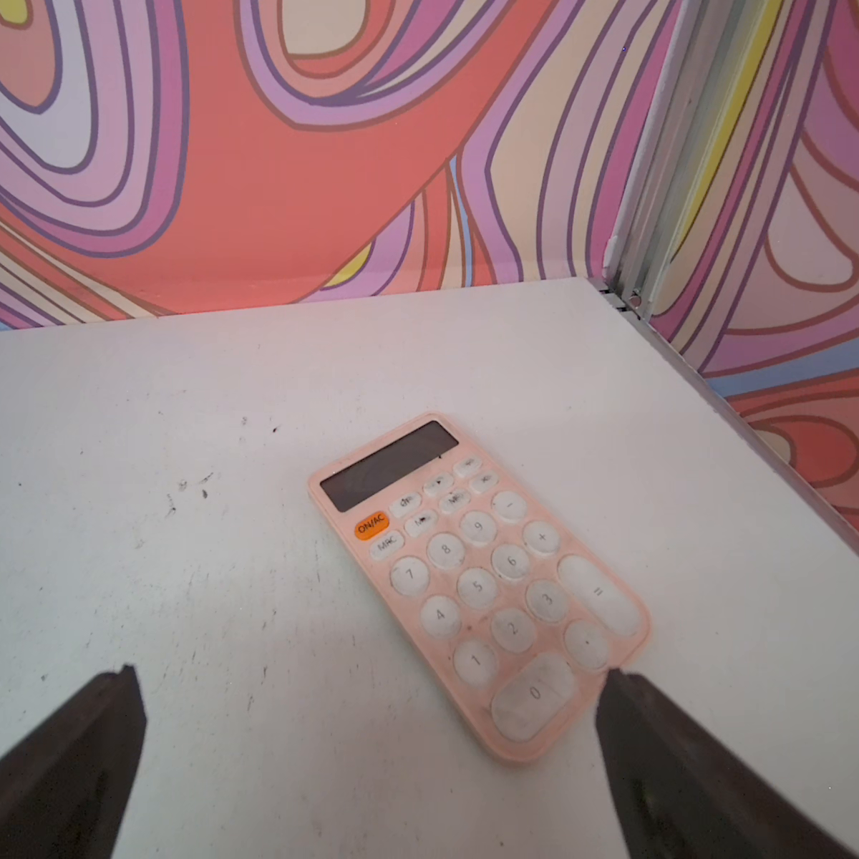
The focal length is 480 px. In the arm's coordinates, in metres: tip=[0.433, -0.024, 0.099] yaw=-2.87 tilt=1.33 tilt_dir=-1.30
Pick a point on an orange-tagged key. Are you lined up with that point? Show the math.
Orange-tagged key: pixel (374, 523)
Spot straight below the gripper: (380, 832)
Error right in the image ≈ -0.003 m
Error up in the image ≈ 0.105 m
Image right, in the arm's axes = (cos(yaw), sin(yaw)) = (cos(-2.87), sin(-2.87)) = (-0.963, -0.268)
Image up, in the arm's axes = (-sin(yaw), cos(yaw)) = (0.268, -0.963)
Move = error right · image right + error up · image up = -0.003 · (-0.963, -0.268) + 0.105 · (0.268, -0.963) = (0.031, -0.100) m
Goal = tip + move = (0.433, -0.024) + (0.031, -0.100) = (0.464, -0.124) m
Length of the move = √(0.031² + (-0.100)²) = 0.105 m
Lined up (within 0.02 m)? 0.105 ≥ 0.02, so no
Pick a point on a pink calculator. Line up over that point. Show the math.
Pink calculator: pixel (517, 615)
Spot straight below the gripper: (380, 832)
Error right in the image ≈ 0.056 m
Error up in the image ≈ 0.063 m
Image right, in the arm's axes = (cos(yaw), sin(yaw)) = (cos(-2.87), sin(-2.87)) = (-0.963, -0.268)
Image up, in the arm's axes = (-sin(yaw), cos(yaw)) = (0.268, -0.963)
Move = error right · image right + error up · image up = 0.056 · (-0.963, -0.268) + 0.063 · (0.268, -0.963) = (-0.037, -0.076) m
Goal = tip + move = (0.433, -0.024) + (-0.037, -0.076) = (0.396, -0.100) m
Length of the move = √((-0.037)² + (-0.076)²) = 0.085 m
Already lined up (within 0.02 m)? 0.085 ≥ 0.02, so no
